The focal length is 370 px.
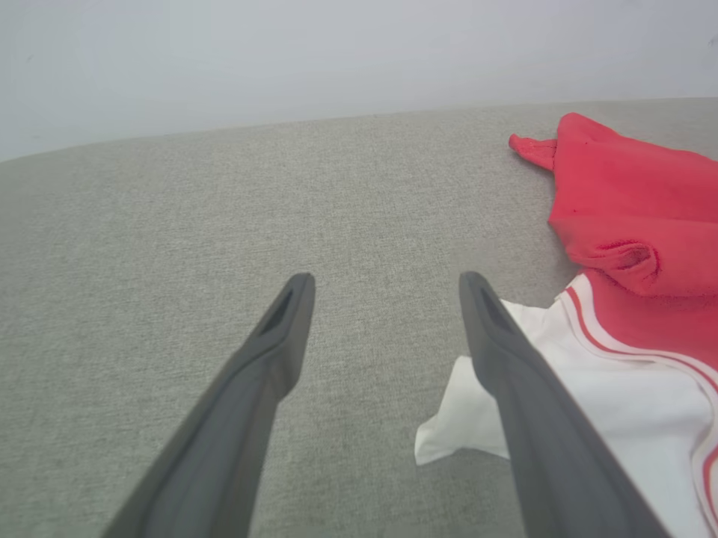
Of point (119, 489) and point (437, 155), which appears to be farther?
point (437, 155)

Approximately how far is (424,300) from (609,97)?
0.642 metres

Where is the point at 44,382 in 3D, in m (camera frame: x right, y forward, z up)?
(-0.159, 0.197, -0.058)

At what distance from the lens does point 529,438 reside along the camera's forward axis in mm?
61

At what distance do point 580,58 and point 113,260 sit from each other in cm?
67.6

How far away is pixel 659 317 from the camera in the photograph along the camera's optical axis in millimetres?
173

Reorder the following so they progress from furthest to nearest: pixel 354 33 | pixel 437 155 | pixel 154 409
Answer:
pixel 354 33 > pixel 437 155 > pixel 154 409

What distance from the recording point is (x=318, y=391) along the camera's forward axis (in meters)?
0.180

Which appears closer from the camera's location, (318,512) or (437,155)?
(318,512)

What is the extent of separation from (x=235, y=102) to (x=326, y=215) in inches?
15.49

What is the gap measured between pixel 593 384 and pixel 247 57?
560mm

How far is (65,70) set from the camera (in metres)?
0.504

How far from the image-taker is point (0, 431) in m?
0.182

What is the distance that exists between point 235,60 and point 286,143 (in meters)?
0.254

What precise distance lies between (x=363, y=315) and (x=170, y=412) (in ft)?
0.335

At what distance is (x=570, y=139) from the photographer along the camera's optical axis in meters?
0.275

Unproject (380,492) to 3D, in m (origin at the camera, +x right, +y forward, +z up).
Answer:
(0.009, 0.153, -0.093)

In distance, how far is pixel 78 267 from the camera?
0.250 meters

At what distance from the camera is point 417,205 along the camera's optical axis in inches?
10.30

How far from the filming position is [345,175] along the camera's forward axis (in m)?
0.297

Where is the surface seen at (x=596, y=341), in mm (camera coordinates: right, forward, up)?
(117, 169, -36)

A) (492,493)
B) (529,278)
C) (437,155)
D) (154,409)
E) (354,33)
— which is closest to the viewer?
(492,493)

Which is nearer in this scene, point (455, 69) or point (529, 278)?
point (529, 278)
